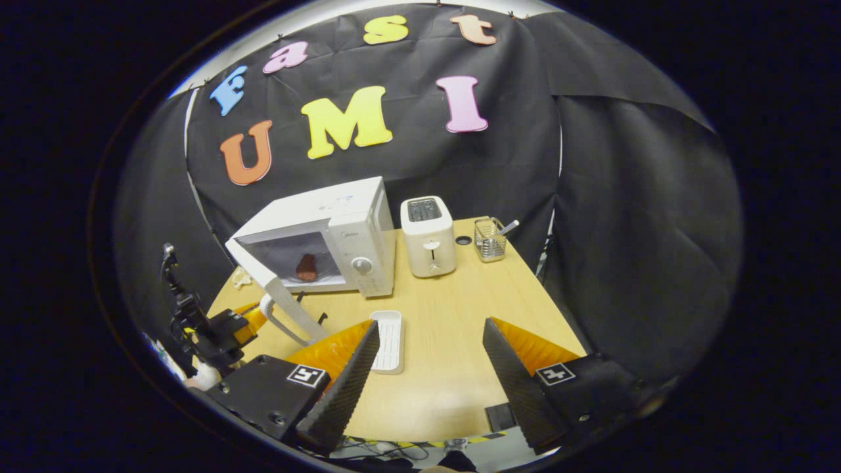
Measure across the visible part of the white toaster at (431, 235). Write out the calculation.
Actual size: about 12.3 cm
Opposite edges: (404, 240), (453, 232)
Size in pixels = sqrt((453 - 404)^2 + (240 - 232)^2) = 50 px
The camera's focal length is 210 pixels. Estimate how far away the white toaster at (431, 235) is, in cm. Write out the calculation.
Distance = focal length * actual size / size in pixels = 210 * 12.3 / 50 = 51.7 cm
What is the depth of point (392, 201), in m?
0.873
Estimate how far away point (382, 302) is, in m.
0.516
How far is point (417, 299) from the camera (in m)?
0.513
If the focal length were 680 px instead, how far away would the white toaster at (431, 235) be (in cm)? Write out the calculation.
Distance = focal length * actual size / size in pixels = 680 * 12.3 / 50 = 167.3 cm
